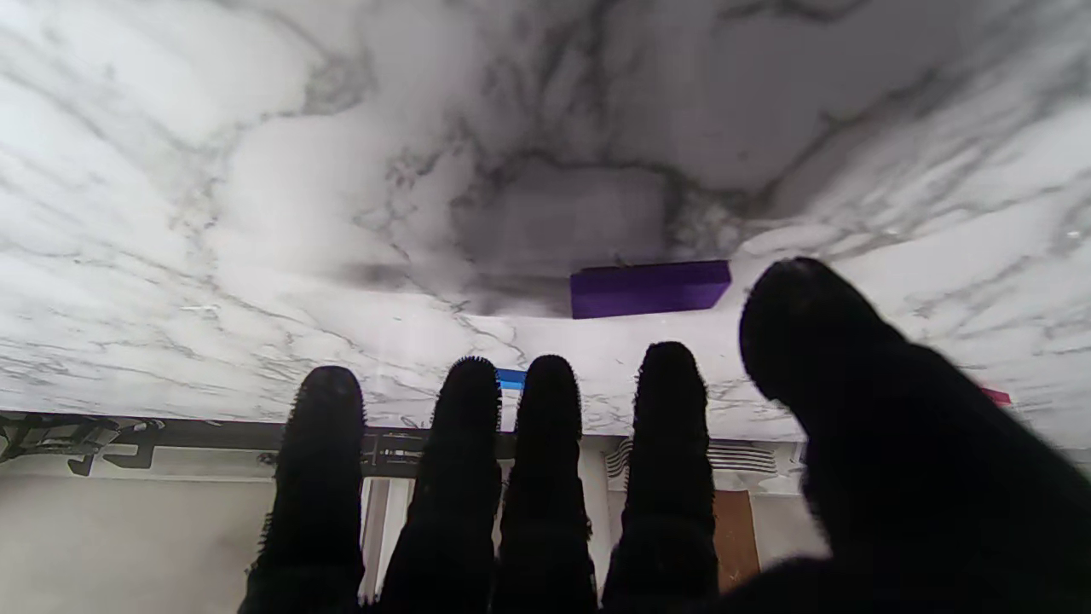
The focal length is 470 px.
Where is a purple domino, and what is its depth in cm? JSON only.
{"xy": [647, 287], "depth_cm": 13.0}
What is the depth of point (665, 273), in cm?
13.0
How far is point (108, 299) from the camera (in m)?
0.160
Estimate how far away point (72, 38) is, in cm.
6.5
